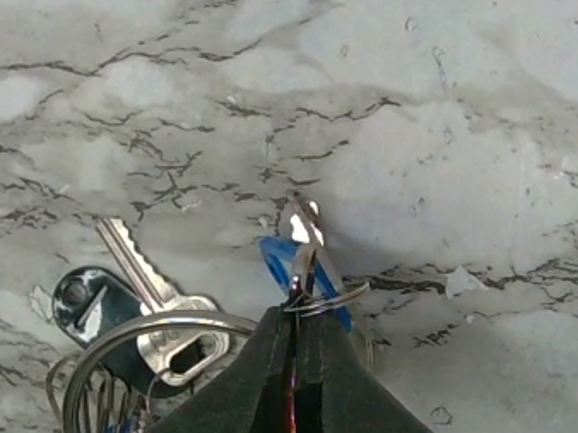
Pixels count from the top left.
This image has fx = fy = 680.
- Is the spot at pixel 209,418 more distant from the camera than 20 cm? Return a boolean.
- False
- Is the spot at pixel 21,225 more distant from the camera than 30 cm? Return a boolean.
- False
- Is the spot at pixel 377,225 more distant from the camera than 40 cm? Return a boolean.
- False
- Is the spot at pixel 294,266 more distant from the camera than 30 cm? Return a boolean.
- False
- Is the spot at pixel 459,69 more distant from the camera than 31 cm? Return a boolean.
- False
